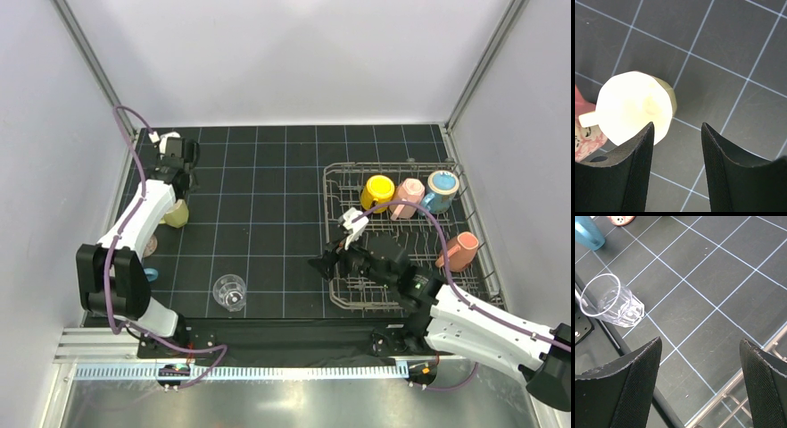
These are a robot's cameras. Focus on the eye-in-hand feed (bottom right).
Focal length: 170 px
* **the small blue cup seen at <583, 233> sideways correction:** Left by 28.3 cm.
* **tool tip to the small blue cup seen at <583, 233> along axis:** 33.7 cm.
